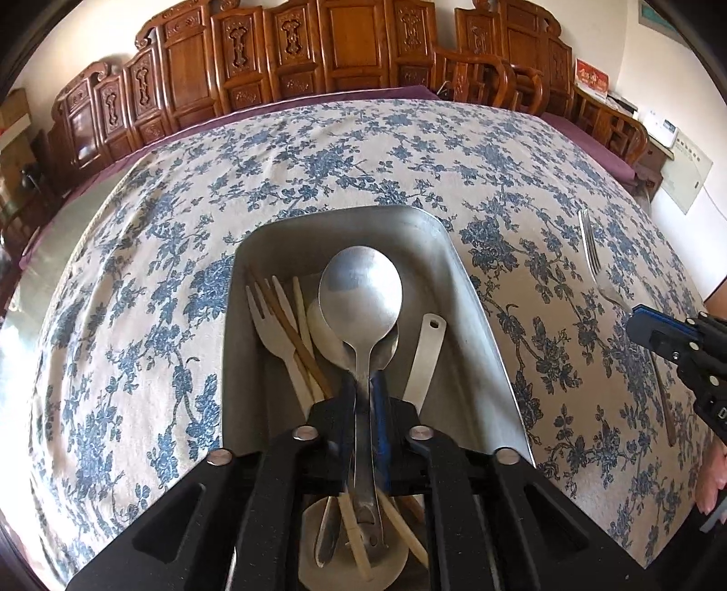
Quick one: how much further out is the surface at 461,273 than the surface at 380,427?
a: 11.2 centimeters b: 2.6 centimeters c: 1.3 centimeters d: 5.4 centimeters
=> d: 5.4 centimeters
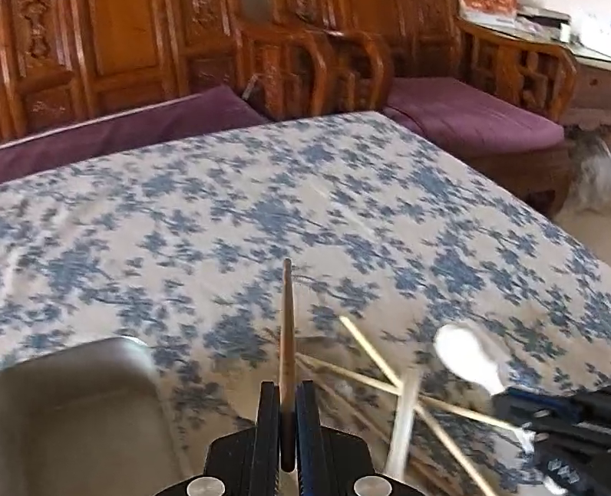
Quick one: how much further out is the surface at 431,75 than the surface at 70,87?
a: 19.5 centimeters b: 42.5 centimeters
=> b: 42.5 centimeters
